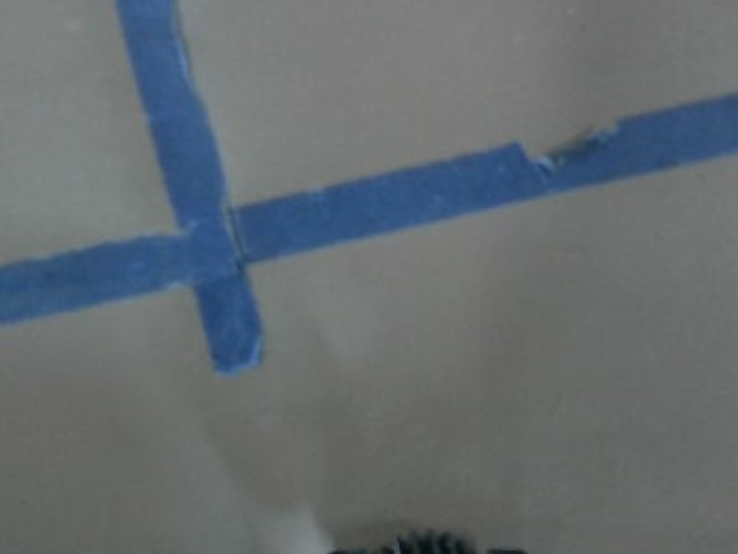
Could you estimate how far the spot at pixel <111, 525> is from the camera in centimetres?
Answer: About 15.3 cm.
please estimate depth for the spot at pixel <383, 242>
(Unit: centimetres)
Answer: About 14.6 cm.
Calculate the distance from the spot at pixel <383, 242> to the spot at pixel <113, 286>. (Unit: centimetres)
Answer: About 4.7 cm.
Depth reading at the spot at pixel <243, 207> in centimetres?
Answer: About 14.3 cm.
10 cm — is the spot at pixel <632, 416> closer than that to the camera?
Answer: No.
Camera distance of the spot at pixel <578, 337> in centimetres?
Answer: About 15.2 cm.
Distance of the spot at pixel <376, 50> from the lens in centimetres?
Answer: About 14.0 cm.
